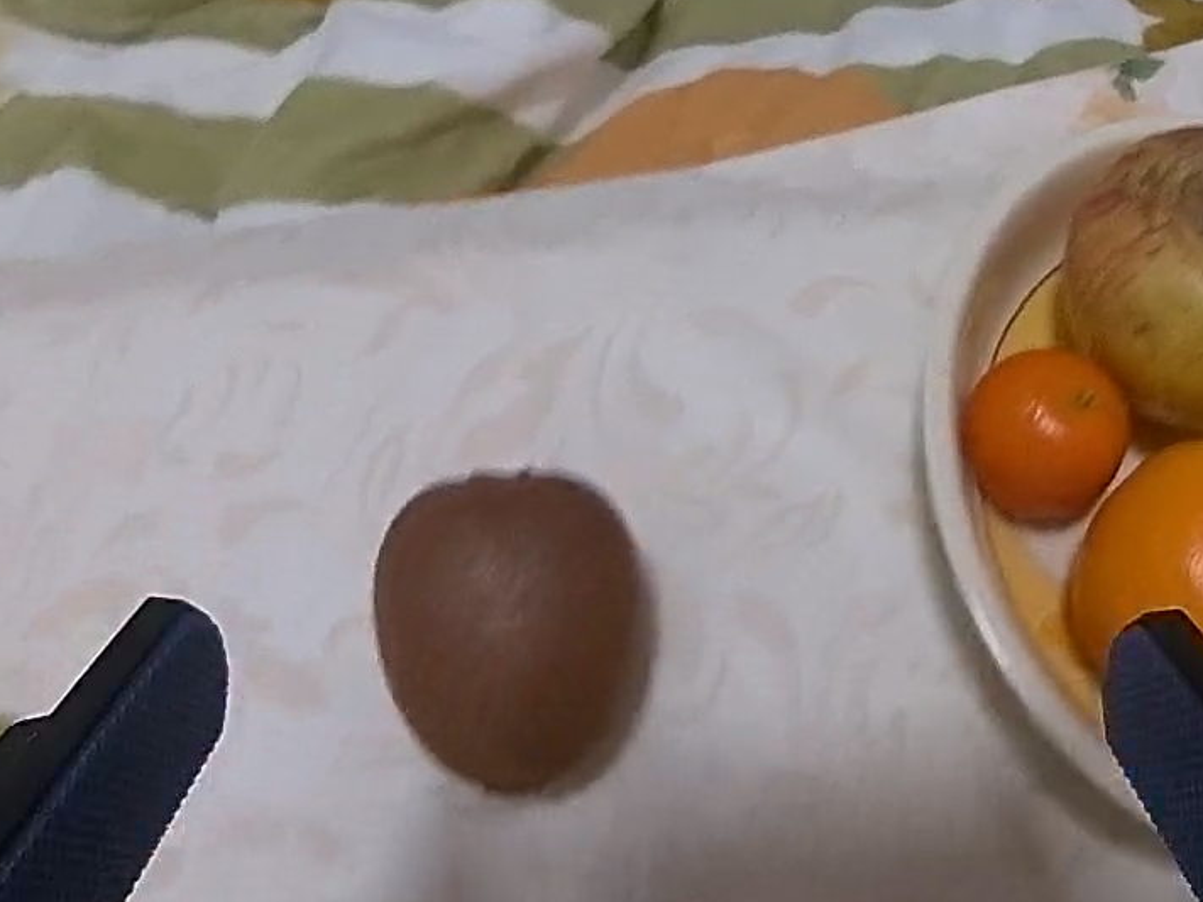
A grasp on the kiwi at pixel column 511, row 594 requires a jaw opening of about 0.051 m.
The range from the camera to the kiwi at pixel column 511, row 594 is 0.181 m.
